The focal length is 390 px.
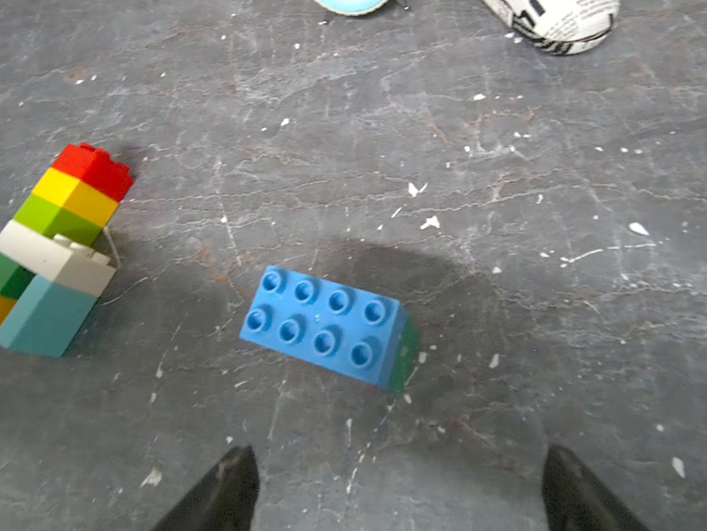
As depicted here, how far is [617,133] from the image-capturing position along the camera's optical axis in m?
0.21

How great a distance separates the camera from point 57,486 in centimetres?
24.4

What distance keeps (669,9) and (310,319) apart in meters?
0.29

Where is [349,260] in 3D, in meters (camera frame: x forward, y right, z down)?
(0.235, -0.001, -0.004)

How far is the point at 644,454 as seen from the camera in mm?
163

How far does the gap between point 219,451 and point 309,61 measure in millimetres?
248

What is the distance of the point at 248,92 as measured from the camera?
0.30 meters

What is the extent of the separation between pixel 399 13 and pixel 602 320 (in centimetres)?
24.7

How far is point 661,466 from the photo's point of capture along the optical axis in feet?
0.52

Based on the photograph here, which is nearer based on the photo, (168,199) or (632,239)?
(632,239)

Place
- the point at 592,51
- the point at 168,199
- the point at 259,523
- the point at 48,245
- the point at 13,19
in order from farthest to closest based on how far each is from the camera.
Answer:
the point at 13,19
the point at 168,199
the point at 48,245
the point at 592,51
the point at 259,523

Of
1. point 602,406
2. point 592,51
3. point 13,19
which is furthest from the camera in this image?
point 13,19

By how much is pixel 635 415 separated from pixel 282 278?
0.553ft

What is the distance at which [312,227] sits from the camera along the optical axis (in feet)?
0.82

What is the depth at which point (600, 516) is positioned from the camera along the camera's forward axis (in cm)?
6.8

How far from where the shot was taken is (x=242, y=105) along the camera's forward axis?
0.30m

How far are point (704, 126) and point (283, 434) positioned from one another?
0.923ft

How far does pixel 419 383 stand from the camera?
20.2 cm

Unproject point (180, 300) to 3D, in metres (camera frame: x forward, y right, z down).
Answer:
(0.260, -0.104, 0.019)

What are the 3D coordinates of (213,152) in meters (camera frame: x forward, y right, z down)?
(0.294, -0.098, -0.077)

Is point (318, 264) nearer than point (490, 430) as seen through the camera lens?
No

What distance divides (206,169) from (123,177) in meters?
0.06

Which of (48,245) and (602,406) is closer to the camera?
(602,406)
